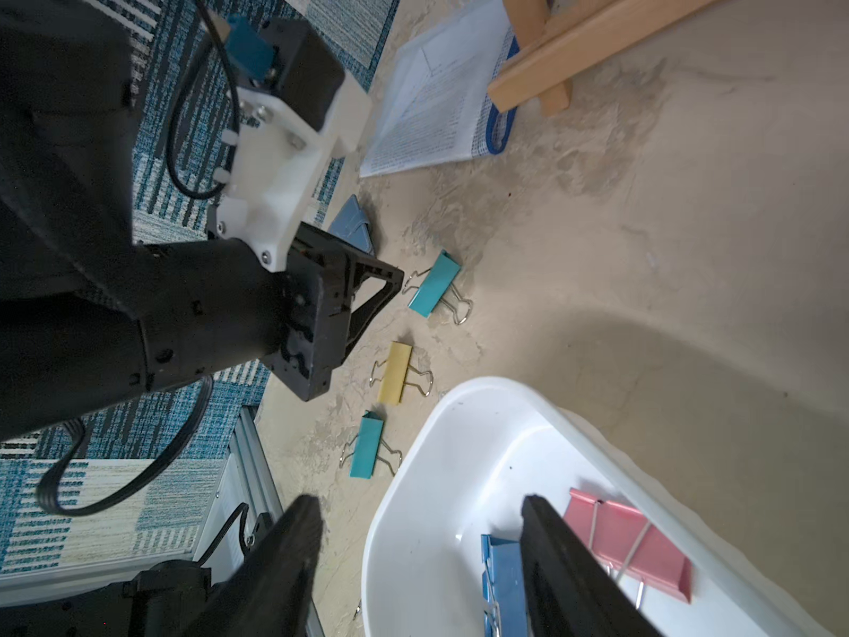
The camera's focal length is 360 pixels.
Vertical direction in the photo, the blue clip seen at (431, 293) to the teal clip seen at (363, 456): down.
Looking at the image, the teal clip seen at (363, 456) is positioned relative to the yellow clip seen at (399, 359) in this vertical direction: down.
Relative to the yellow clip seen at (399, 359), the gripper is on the right.
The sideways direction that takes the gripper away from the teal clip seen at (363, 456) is right.
